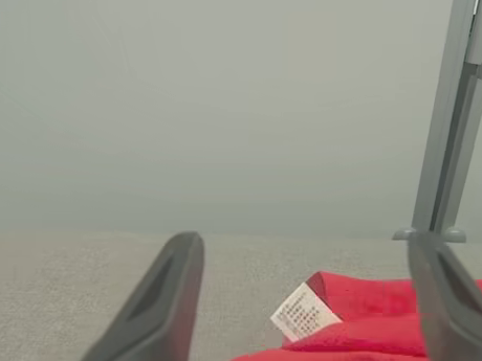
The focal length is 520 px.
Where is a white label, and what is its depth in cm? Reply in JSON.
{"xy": [303, 314], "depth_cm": 30.6}
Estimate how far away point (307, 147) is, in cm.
69.6
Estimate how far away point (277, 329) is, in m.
0.32
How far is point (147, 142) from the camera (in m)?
0.67
